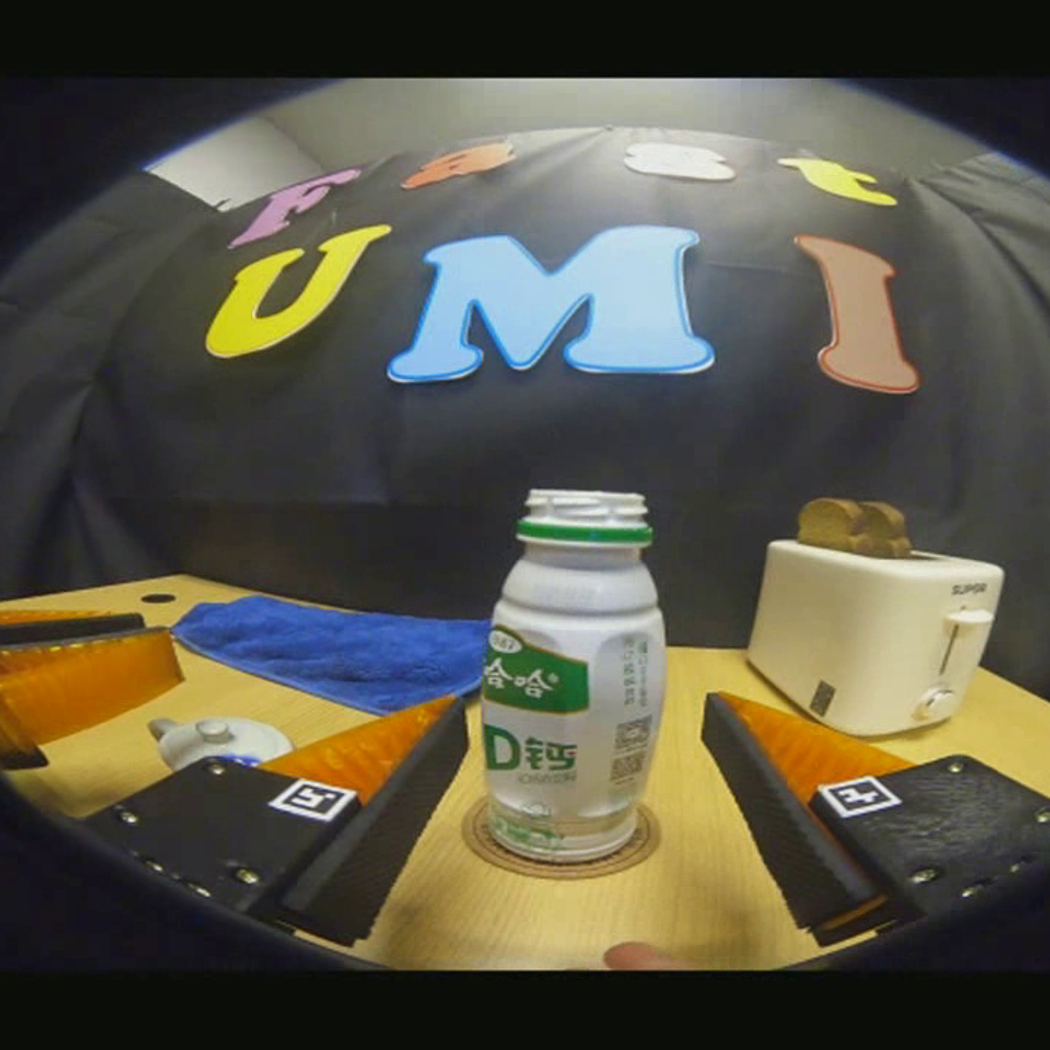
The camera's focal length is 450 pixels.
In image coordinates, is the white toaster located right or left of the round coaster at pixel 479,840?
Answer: right
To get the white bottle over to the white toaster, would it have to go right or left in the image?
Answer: right
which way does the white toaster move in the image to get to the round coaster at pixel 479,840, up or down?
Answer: down
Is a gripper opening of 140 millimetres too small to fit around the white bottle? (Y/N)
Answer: N.
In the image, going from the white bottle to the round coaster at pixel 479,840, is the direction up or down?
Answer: down
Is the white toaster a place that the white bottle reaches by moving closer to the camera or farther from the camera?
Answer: farther
